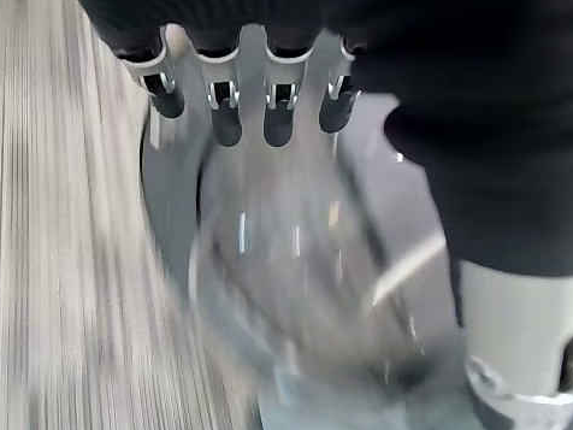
[INFO] viewer distance to the spot at (61, 329): 52.8 cm.
[INFO] viewer distance to the spot at (352, 31): 6.5 cm.
[INFO] viewer distance to the spot at (567, 233): 6.9 cm.
[INFO] viewer distance to the spot at (344, 110): 19.6 cm.
